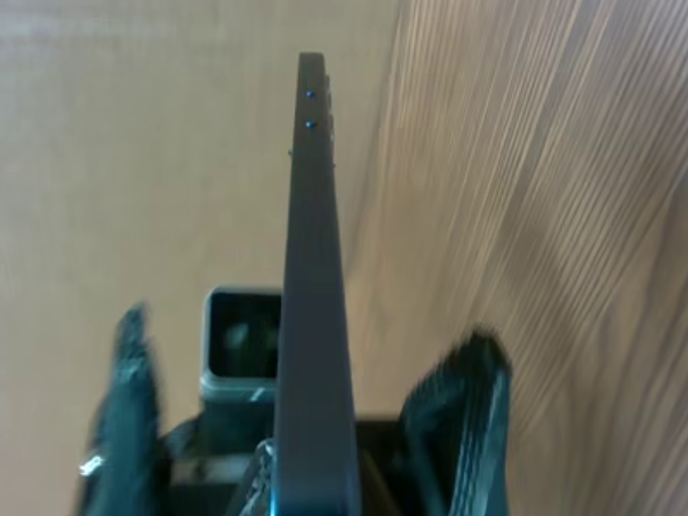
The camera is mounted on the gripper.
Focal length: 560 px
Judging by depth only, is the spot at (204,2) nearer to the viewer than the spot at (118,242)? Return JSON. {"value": true}
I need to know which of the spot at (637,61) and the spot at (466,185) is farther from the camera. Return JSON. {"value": "spot at (466,185)"}
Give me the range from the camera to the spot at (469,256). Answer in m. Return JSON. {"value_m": 0.413}
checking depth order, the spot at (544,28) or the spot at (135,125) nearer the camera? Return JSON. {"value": "spot at (544,28)"}
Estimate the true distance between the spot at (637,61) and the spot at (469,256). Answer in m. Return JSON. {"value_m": 0.172}
